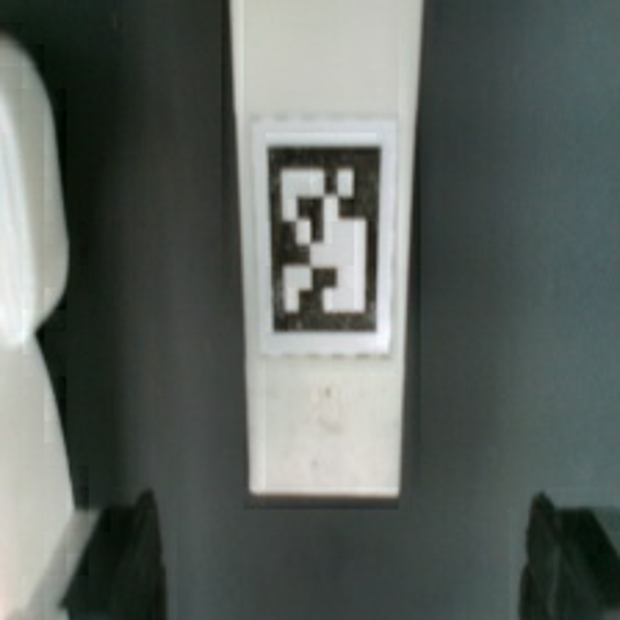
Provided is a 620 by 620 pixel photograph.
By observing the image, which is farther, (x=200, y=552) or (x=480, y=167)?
(x=200, y=552)

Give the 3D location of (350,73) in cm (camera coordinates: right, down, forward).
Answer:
(0.6, -2.2, 7.4)

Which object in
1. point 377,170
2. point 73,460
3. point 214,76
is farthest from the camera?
point 73,460

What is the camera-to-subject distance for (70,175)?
0.109 metres

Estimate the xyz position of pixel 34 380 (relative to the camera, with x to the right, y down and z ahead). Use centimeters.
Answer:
(-7.2, 1.1, 11.4)

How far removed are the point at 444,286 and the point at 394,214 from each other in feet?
0.126

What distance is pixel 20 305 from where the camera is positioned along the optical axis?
0.094m

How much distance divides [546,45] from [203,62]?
79 mm

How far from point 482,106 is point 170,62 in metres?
0.073

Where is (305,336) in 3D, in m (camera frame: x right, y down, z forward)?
(-0.002, 0.003, 0.084)

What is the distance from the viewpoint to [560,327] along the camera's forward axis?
0.113 m

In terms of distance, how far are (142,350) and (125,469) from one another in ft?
0.072

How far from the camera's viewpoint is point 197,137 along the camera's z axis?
4.18 inches

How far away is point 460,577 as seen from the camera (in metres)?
0.128

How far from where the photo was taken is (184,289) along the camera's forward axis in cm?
11.4

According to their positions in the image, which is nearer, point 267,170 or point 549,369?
point 267,170

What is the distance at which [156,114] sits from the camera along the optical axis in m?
0.105

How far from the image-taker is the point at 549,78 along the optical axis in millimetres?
101

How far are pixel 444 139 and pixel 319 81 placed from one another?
0.139ft

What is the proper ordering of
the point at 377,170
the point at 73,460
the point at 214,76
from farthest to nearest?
the point at 73,460 → the point at 214,76 → the point at 377,170

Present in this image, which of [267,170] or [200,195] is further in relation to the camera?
[200,195]

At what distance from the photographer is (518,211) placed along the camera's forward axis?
0.353ft
